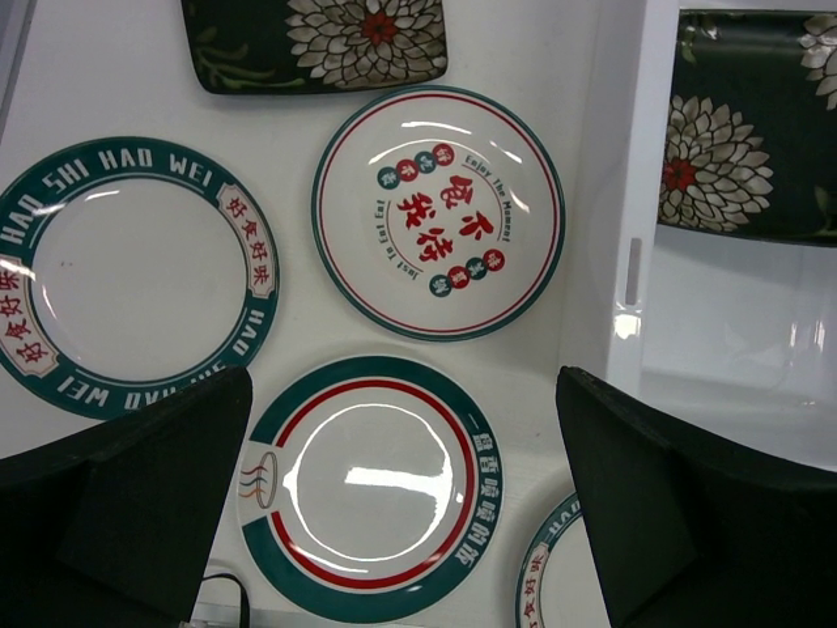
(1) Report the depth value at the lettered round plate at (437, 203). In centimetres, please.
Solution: ~40.7 centimetres.
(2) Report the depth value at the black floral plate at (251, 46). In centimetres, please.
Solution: ~37.9 centimetres.
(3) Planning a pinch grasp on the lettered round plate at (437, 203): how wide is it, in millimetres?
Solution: ~199 millimetres.
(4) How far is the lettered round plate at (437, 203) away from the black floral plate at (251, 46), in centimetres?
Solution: ~18.1 centimetres.
